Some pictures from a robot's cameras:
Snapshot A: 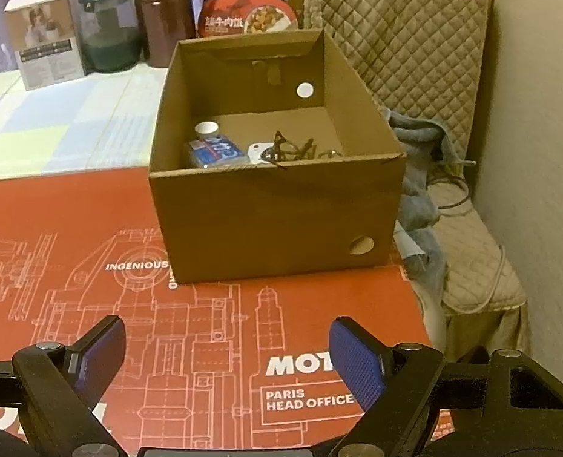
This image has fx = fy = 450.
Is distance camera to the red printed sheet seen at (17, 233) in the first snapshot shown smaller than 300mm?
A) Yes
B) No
B
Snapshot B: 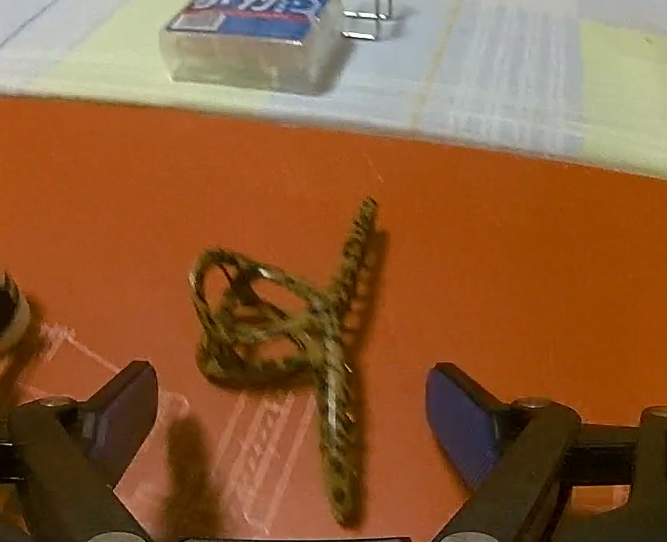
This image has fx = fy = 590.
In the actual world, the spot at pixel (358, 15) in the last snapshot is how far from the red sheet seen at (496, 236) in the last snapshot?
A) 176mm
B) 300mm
A
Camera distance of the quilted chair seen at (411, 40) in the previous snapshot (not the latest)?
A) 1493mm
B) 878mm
B
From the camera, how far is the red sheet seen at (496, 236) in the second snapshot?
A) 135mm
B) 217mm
B
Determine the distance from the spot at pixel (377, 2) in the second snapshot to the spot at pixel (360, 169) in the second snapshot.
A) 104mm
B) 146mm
B
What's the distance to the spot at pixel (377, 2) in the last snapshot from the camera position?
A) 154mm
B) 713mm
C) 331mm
C
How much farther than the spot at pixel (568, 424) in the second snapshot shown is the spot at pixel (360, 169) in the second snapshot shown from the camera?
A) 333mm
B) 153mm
B
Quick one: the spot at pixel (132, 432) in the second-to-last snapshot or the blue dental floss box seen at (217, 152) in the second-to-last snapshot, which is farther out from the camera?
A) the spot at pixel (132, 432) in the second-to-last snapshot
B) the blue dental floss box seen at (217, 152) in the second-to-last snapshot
B
